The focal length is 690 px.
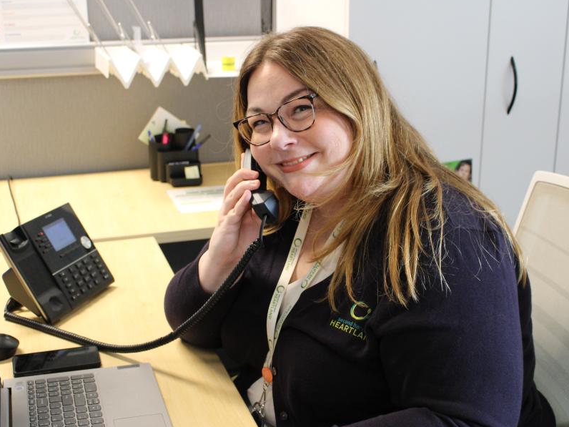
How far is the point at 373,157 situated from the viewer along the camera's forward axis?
1.08 meters

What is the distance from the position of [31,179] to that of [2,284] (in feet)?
2.86

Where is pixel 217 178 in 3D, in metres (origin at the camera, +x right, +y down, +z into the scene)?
(-0.22, -0.11, 2.22)

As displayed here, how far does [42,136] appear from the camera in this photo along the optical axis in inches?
87.4

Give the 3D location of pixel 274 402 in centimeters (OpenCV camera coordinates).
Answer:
(-2, 31, 111)

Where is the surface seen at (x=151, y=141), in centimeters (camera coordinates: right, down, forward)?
(-43, -23, 221)

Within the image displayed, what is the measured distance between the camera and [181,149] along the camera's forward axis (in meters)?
2.18

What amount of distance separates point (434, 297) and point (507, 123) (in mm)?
1483

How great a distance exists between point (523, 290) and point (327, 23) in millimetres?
1250

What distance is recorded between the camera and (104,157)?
230cm

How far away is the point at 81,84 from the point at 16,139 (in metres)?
0.27

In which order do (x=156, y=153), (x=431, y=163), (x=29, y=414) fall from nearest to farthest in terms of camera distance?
(x=29, y=414), (x=431, y=163), (x=156, y=153)

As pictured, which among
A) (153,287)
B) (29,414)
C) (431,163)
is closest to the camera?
(29,414)

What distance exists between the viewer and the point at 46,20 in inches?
85.0

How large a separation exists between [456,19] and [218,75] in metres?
0.74

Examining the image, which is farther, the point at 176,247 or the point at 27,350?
the point at 176,247

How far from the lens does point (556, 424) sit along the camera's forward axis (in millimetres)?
1176

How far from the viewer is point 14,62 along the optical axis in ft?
6.73

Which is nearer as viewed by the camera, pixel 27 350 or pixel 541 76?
pixel 27 350

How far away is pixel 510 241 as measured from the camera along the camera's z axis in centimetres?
104

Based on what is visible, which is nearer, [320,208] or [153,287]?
[320,208]

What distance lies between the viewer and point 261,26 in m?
2.42

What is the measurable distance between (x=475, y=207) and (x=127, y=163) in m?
1.54
